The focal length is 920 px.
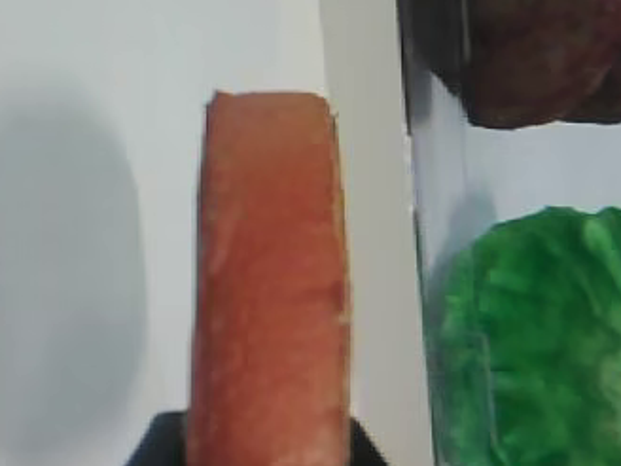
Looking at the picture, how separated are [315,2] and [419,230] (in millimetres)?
76

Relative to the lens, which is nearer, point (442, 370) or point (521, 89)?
point (521, 89)

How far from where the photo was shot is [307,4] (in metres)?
0.282

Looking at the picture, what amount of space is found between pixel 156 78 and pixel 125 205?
0.035m

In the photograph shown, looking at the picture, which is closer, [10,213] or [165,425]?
[165,425]

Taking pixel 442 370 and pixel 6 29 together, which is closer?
pixel 6 29

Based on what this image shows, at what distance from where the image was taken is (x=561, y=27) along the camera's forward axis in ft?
0.823

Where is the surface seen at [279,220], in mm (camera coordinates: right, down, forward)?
(-3, -1, 91)

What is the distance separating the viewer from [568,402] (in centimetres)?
30.8

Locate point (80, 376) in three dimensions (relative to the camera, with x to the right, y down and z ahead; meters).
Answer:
(-0.059, 0.037, 0.234)

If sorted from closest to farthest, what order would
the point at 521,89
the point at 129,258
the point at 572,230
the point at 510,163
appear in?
the point at 129,258 → the point at 521,89 → the point at 572,230 → the point at 510,163

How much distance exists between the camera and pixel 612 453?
29.9 centimetres

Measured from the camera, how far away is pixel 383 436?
0.981 feet

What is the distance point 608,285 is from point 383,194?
2.91 inches

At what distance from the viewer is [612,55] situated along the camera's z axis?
0.248m

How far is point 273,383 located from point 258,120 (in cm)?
3.0

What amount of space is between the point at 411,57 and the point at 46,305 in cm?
13.0

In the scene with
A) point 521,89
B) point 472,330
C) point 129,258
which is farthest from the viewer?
point 472,330

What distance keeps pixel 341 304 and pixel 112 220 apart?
0.158m

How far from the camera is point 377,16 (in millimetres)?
276

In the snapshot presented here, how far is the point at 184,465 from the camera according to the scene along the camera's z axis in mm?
99

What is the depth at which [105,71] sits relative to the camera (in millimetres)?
236

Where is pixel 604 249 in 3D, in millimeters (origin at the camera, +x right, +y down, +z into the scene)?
(89, 5, 288)
